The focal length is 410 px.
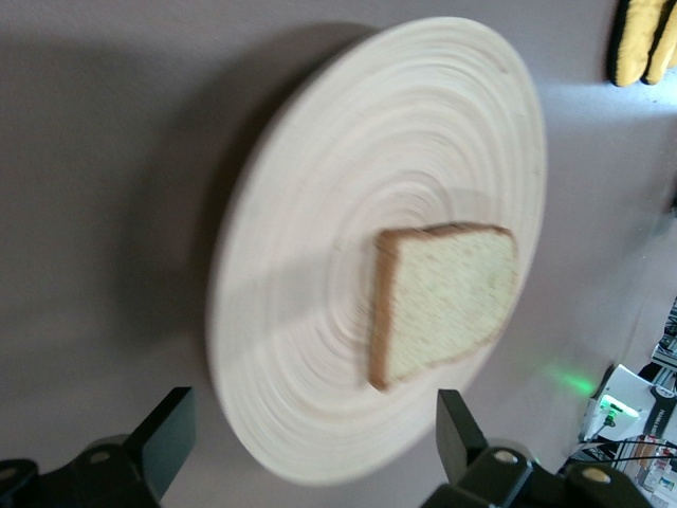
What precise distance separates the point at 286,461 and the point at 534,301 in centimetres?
39.8

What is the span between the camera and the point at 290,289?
0.24m

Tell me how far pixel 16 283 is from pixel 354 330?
0.20 m

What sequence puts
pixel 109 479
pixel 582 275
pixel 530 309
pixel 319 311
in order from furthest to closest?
pixel 582 275, pixel 530 309, pixel 319 311, pixel 109 479

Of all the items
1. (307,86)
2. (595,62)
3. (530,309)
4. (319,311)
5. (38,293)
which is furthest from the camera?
(530,309)

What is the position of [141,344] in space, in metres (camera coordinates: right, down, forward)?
(-0.097, 0.042, 0.197)

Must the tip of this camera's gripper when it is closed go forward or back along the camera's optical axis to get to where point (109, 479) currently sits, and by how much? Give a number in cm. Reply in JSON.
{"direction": "back", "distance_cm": 7.0}

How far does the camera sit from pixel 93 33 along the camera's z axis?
0.15 metres

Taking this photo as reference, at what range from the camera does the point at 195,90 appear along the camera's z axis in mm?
179

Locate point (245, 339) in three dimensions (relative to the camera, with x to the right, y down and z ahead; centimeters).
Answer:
(-5.2, 4.4, 22.3)

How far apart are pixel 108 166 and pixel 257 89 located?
7.7cm

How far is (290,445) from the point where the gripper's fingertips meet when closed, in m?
0.13

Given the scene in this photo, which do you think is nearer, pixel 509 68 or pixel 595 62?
pixel 509 68

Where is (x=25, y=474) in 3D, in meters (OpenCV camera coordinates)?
(-0.075, 0.051, 0.097)

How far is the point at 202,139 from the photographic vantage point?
0.615ft

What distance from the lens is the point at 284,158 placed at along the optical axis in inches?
7.96

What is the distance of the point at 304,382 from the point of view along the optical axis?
0.27 m

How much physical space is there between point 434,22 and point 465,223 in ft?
0.52

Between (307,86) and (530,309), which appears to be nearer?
(307,86)

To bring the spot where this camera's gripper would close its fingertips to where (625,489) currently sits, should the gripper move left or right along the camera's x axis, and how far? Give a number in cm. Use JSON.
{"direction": "right", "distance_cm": 7.5}

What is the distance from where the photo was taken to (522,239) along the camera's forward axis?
0.42 meters

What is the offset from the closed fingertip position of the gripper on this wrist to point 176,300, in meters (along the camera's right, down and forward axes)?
(-0.072, -0.042, 0.038)

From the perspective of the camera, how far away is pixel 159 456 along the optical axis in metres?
0.12

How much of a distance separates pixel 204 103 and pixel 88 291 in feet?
0.32

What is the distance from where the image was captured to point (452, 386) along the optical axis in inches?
16.72

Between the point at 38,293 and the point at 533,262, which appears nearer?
the point at 38,293

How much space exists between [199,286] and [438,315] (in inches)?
7.25
